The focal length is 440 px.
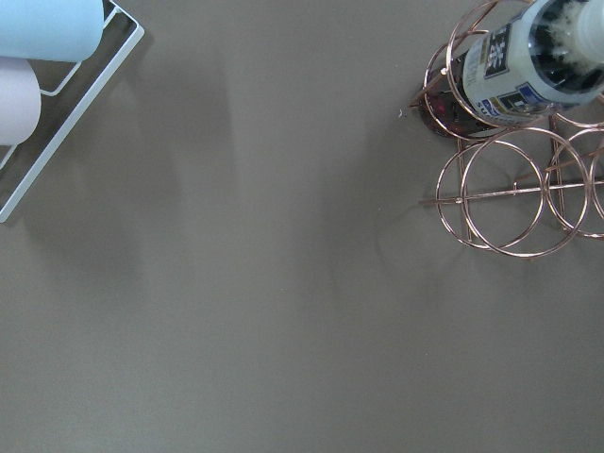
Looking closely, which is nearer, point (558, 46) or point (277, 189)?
point (558, 46)

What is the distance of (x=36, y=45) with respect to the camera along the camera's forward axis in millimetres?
296

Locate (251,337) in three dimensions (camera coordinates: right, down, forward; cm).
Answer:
(-4.8, 10.3, 41.8)

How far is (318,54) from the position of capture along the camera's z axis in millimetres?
404

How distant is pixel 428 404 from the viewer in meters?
0.419

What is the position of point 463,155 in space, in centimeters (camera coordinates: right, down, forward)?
(15.0, -6.8, 40.7)

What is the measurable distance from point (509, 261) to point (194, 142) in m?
0.314

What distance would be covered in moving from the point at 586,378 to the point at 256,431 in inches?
12.60

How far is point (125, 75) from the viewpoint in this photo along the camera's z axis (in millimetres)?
407

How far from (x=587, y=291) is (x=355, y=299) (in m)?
0.219

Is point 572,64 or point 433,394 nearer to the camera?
point 572,64

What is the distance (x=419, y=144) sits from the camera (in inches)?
16.02

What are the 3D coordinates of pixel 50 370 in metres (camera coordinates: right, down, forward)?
(-0.243, 0.137, 0.422)

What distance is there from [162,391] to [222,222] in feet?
0.567

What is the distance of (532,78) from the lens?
0.228 meters

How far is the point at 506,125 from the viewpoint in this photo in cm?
29.5

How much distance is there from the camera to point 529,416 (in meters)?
0.419

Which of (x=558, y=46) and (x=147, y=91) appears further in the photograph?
(x=147, y=91)

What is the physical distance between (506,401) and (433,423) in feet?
0.237

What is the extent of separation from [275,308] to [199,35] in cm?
26.3

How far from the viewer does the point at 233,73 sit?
1.331 feet
